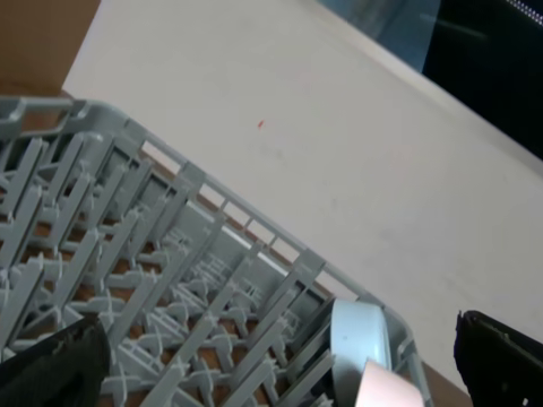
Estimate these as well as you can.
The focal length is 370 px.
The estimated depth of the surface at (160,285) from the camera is 33.4 cm.
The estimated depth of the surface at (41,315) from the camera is 28.2 cm.
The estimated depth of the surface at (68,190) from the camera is 44.3 cm.
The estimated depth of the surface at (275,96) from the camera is 61.3 cm.
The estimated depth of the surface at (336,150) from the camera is 61.0 cm.
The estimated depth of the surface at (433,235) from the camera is 60.4 cm.
